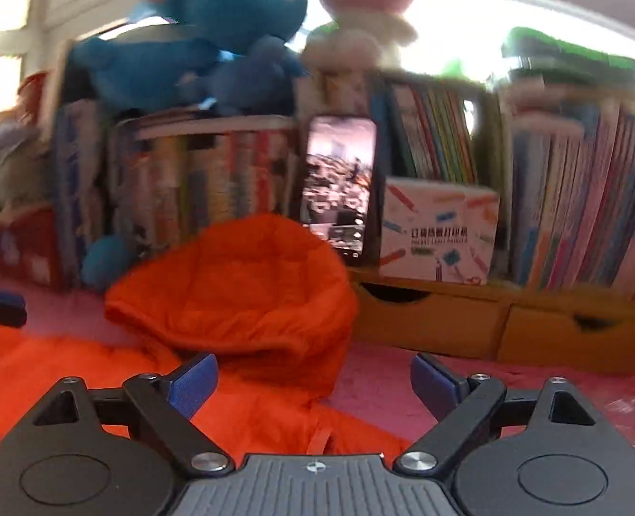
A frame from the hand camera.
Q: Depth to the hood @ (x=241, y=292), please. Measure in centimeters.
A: About 34.5cm
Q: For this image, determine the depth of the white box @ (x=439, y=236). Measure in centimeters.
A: About 32.9cm
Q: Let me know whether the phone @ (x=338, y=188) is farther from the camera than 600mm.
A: No
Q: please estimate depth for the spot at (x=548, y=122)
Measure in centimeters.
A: About 28.6cm
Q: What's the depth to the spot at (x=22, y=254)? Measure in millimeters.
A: About 471mm
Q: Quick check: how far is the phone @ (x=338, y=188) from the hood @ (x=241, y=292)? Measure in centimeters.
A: About 14.7cm
